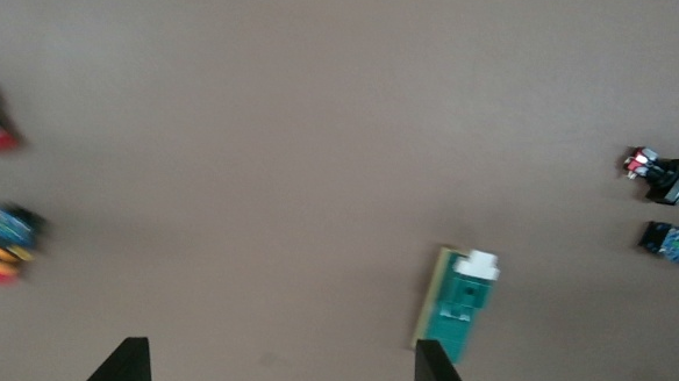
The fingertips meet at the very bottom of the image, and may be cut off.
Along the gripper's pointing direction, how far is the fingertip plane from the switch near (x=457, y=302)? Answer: roughly 0.290 m
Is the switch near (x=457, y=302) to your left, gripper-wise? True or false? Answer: false
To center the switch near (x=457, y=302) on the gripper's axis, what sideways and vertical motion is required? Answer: 0.160 m right / 0.074 m down
